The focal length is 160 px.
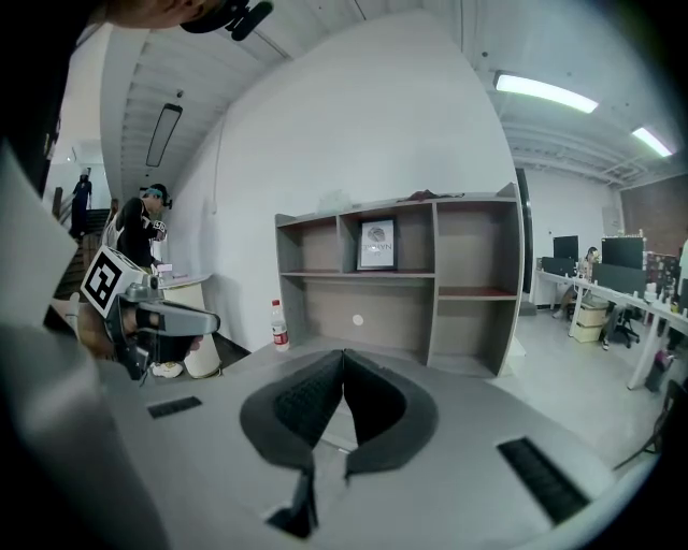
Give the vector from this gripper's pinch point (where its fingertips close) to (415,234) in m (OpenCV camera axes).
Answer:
(0.274, -0.195, 0.448)

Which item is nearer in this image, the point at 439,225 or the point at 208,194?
the point at 439,225

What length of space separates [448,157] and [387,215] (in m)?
0.327

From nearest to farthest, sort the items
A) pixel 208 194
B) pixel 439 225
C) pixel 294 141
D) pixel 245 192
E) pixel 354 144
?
pixel 439 225 < pixel 354 144 < pixel 294 141 < pixel 245 192 < pixel 208 194

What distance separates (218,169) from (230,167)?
0.865 feet

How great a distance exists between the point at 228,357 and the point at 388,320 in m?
1.479

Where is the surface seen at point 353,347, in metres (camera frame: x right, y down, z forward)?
(0.047, 0.328, 0.677)

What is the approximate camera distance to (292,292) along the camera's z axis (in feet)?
2.482

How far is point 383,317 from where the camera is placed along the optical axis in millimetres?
651

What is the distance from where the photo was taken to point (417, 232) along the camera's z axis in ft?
1.809

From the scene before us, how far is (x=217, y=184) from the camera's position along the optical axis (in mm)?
1140

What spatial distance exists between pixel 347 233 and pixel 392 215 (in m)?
0.180

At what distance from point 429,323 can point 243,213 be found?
1263 millimetres

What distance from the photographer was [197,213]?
1.409m

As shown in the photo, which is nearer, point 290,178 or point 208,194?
point 290,178

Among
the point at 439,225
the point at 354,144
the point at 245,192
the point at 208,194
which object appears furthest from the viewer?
the point at 208,194

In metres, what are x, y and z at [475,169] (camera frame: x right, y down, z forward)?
(0.474, -0.372, 0.419)

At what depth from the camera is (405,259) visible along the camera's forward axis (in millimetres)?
583

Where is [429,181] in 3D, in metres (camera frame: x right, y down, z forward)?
(0.316, -0.337, 0.501)

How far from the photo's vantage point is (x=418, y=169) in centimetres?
50.9

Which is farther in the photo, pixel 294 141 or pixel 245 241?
pixel 245 241

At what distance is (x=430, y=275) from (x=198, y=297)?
4.745 feet

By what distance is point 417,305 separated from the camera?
0.581 m

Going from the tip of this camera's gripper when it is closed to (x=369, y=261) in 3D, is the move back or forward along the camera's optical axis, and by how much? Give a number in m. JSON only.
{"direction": "forward", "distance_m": 0.490}

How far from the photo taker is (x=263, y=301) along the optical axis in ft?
3.249

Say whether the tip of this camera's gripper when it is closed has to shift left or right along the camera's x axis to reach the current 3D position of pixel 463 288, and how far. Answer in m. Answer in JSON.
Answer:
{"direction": "right", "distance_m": 0.422}

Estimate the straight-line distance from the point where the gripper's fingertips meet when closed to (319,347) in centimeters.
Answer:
65.2
